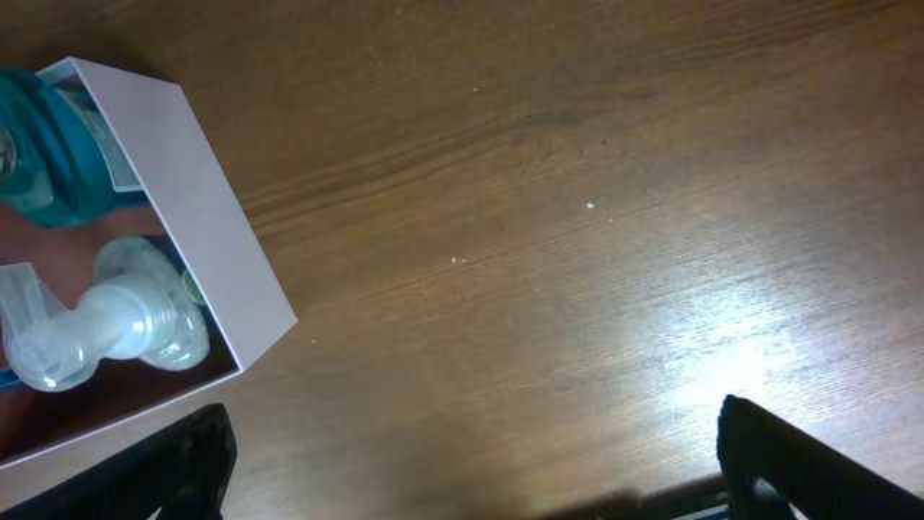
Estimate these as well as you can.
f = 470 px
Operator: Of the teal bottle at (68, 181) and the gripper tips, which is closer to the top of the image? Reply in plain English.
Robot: The teal bottle at (68, 181) is closer to the top edge than the gripper tips.
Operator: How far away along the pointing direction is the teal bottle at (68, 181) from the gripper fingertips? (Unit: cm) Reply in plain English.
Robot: The along-axis distance from the fingertips to the teal bottle at (68, 181) works out to 14.6 centimetres.
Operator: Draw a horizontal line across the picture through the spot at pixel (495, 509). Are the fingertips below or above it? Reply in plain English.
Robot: In the picture, the fingertips are above the spot at pixel (495, 509).
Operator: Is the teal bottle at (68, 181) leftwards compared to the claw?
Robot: yes
